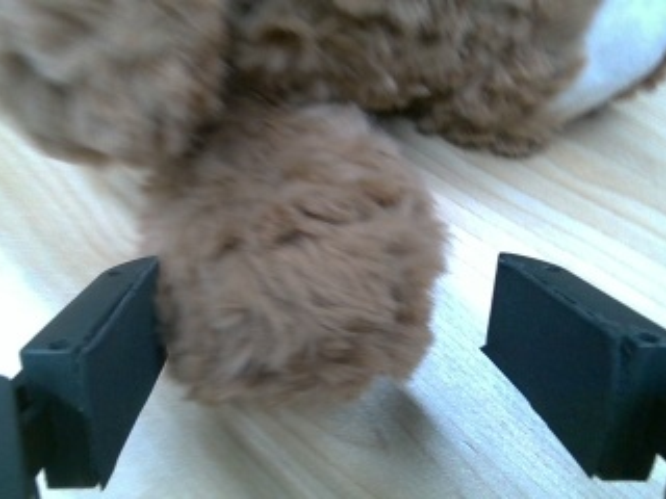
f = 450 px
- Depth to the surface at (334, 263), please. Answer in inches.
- It's roughly 3.3in from the lens.
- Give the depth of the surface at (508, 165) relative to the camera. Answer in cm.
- It's about 17.3cm away.
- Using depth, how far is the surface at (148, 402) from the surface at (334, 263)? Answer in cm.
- 6.9cm or so.
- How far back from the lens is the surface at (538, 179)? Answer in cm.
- Somewhere near 17.0cm.
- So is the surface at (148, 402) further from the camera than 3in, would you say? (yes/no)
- yes
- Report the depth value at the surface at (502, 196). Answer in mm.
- Approximately 165mm.
